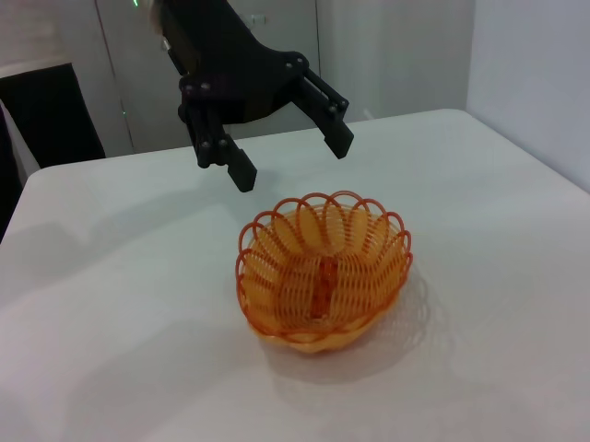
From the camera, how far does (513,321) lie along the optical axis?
44.9 cm

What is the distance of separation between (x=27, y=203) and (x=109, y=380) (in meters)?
0.323

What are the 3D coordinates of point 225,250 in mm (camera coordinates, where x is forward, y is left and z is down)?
(550, 75, 27)

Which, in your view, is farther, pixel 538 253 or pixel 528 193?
pixel 528 193

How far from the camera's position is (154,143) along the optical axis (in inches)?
70.36

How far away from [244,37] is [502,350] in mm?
291

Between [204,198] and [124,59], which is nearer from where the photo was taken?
[204,198]

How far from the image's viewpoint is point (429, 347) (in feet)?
1.400

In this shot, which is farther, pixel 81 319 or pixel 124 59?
pixel 124 59

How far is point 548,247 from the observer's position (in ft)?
1.761

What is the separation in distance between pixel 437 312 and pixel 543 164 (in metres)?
0.325

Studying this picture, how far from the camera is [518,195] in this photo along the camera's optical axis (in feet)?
2.045

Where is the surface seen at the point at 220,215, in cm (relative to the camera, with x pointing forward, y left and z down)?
(60.7, 8.8, -0.7)

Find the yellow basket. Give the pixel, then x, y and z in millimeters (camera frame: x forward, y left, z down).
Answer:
(369, 303), at (451, -55, 65)

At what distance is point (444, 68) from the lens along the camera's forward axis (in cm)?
94.1

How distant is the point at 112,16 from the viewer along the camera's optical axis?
1553mm

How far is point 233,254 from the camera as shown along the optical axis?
54.2 centimetres

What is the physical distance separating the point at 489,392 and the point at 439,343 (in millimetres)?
55
